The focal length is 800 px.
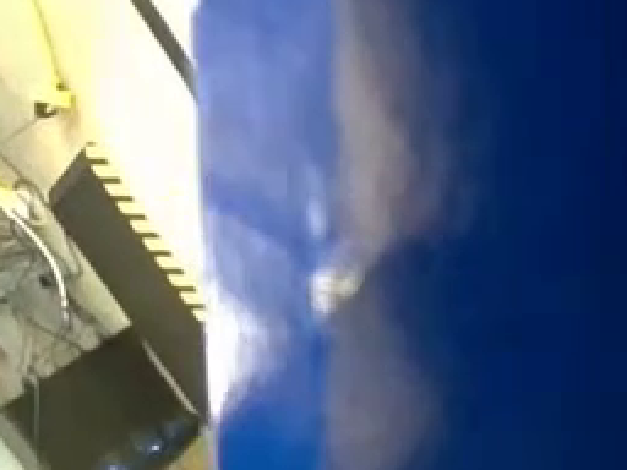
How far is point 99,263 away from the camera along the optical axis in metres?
2.732

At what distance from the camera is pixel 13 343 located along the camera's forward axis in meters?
3.108

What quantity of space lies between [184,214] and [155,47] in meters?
0.472

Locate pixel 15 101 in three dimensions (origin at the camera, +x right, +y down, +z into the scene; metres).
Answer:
(-0.868, -0.391, 2.576)

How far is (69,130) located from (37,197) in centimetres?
42.2

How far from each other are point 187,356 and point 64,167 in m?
0.693

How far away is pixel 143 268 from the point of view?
2.568 meters

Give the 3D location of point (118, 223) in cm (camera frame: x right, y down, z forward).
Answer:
(-56.8, -2.8, 251.6)

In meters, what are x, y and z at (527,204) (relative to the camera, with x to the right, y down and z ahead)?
(0.012, -0.002, 0.045)

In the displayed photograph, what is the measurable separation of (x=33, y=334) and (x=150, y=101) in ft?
4.491

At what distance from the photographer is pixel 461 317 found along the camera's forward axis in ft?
0.154

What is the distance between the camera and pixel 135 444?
2795 millimetres

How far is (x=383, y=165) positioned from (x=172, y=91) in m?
2.038

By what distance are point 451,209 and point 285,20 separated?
0.57 inches

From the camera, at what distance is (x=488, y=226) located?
0.150 ft

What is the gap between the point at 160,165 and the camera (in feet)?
7.301

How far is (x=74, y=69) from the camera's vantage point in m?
2.273

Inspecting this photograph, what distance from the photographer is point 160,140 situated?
85.24 inches
